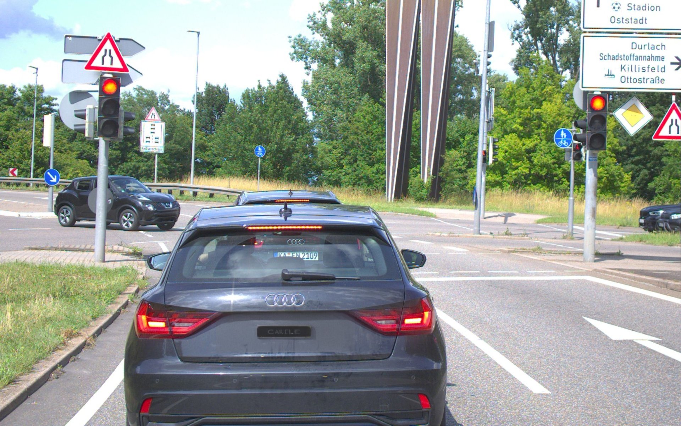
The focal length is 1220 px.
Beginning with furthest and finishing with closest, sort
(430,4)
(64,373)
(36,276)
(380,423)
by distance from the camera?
(430,4) > (36,276) > (64,373) > (380,423)

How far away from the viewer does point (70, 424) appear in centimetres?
790

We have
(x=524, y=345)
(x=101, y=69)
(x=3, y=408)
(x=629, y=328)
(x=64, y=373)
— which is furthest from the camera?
(x=101, y=69)

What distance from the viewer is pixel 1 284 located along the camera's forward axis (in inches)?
608

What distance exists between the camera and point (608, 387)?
9.41m

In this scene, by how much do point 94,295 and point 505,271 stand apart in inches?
324

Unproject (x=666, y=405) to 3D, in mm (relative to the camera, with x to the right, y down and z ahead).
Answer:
(2330, 1391, 8637)

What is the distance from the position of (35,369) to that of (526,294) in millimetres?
8993

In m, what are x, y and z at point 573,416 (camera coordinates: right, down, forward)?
(1.59, 1.39, 8.19)

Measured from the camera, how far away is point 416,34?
64973 mm

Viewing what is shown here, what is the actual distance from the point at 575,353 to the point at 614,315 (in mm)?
3378

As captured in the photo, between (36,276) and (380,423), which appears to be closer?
(380,423)

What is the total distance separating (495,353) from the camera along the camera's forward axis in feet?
36.4

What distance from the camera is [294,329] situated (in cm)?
621

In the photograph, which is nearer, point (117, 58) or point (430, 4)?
point (117, 58)

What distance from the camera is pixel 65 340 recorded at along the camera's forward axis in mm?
10805

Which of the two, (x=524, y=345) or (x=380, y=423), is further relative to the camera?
(x=524, y=345)

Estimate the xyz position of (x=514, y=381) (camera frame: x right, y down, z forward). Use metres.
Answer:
(1.39, 1.34, 9.54)

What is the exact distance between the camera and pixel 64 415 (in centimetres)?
822

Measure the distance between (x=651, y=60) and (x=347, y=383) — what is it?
19.1 meters

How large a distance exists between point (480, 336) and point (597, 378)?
2.55 metres

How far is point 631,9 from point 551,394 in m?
16.2

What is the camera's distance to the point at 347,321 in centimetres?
607
